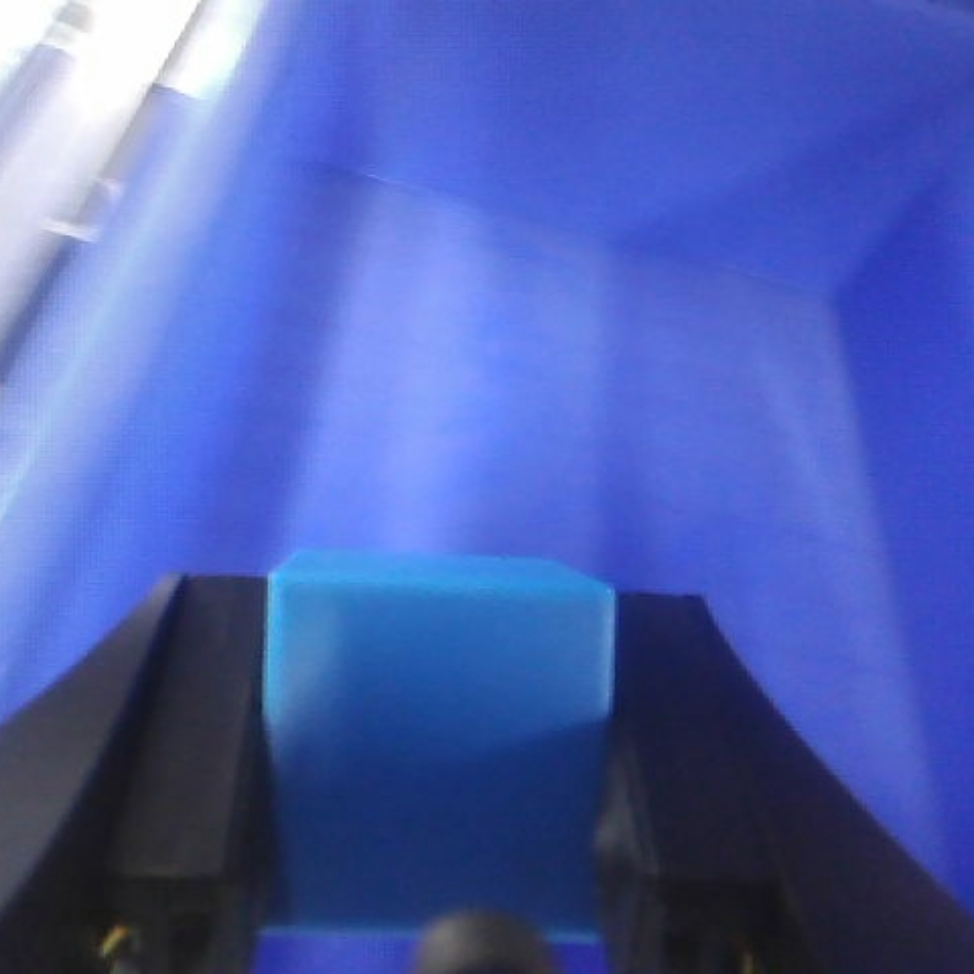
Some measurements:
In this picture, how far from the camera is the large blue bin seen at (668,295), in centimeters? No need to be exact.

The large blue bin seen at (668,295) appears at a camera distance of 54 centimeters.

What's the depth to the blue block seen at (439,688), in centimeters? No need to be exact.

The distance from the camera to the blue block seen at (439,688) is 9 centimeters.

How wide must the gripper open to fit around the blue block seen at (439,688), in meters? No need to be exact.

For the blue block seen at (439,688), the width is 0.03 meters.

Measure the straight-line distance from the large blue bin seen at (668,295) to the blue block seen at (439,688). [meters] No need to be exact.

As the crow flies, the large blue bin seen at (668,295) to the blue block seen at (439,688) is 0.48 meters.

